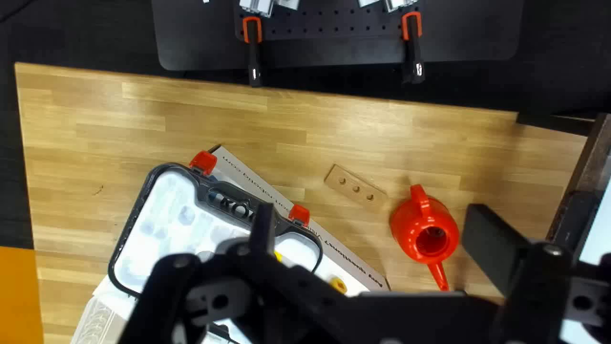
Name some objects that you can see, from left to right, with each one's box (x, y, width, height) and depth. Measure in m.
1. clear plastic organizer case: [108, 163, 215, 135], 0.511 m
2. black metal plate: [152, 0, 371, 71], 0.593 m
3. white cardboard box: [211, 145, 179, 151], 0.587 m
4. black metal plate: [233, 0, 193, 41], 0.572 m
5. wooden block with holes: [325, 164, 63, 48], 0.648 m

